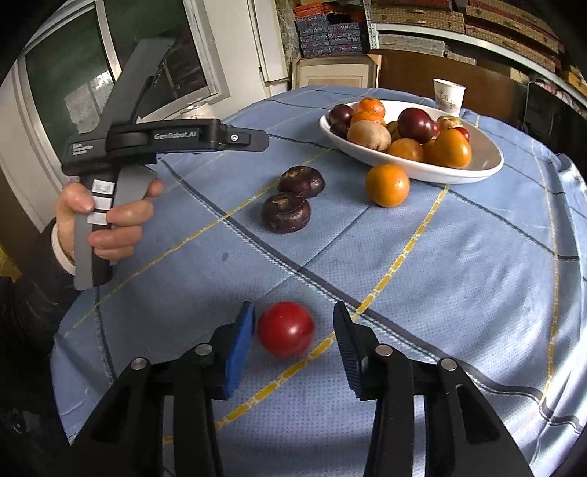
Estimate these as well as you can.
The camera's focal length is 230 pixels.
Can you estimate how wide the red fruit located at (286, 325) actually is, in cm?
My estimate is 3.0 centimeters.

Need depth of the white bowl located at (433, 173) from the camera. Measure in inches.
6.5 inches.

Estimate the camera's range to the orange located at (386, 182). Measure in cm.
It's roughly 16.8 centimeters from the lens.

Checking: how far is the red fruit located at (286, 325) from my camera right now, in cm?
Estimated at 11.0 centimeters.

